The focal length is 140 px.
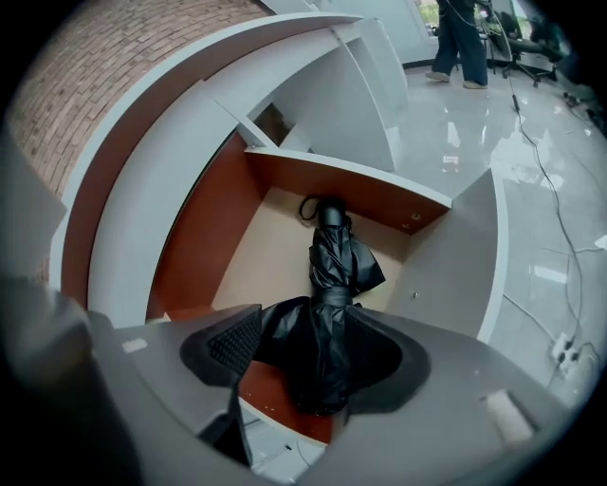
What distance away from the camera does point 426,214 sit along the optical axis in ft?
0.45

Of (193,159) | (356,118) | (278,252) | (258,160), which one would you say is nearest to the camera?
(193,159)

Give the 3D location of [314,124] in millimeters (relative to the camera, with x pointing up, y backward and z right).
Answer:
(589, -641, 52)

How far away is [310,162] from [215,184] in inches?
4.95

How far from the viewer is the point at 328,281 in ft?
0.53

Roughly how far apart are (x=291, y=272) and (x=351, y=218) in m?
0.13

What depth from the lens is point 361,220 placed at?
0.725 ft

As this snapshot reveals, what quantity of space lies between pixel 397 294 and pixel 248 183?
282mm

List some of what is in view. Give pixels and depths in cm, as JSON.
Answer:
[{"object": "glossy white curved cabinet", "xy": [313, 105], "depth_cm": 52.8}, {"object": "black folded fabric umbrella", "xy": [338, 266], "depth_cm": 16.3}, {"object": "open drawer", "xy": [194, 233], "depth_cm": 16.4}]

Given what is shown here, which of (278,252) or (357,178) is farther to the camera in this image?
(278,252)

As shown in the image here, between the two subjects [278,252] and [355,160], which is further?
[355,160]

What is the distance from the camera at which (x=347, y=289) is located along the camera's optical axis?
0.524 ft

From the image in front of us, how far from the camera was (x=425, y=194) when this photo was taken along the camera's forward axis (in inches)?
4.54

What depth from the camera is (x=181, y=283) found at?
0.17 metres

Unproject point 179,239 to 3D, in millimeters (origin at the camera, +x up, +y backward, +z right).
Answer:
(-3, -144, -153)

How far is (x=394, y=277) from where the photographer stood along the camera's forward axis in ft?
0.61

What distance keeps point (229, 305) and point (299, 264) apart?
0.16 meters

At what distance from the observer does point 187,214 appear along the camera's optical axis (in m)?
0.14
